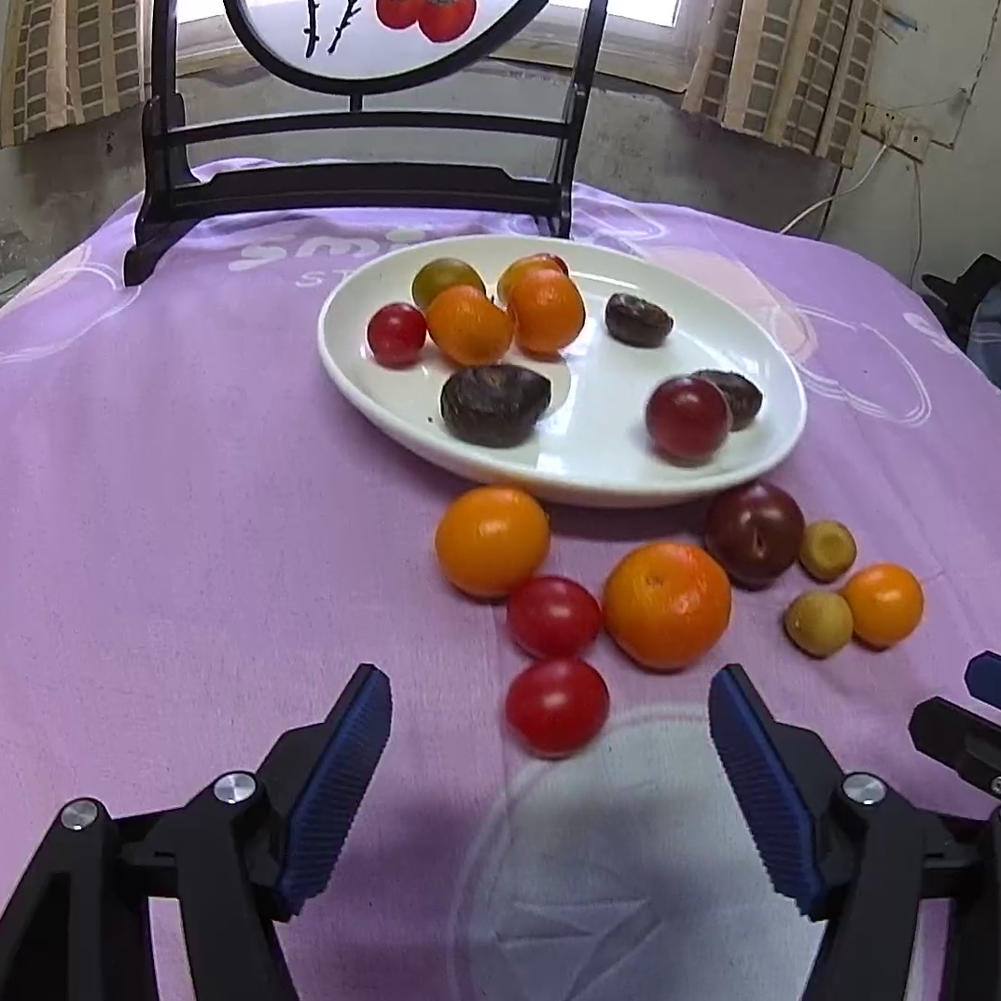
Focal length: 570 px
Which way in the image, up or down, should the robot move the white plate at [590, 453] to put it at the red tomato at [559, 698]? -> down
So to get the red tomato at [559, 698] to the white plate at [590, 453], are we moving it closer to the camera or farther from the camera? -> farther
Is the red tomato at [559, 698] under 2 inches across? Reply YES or NO. -> YES
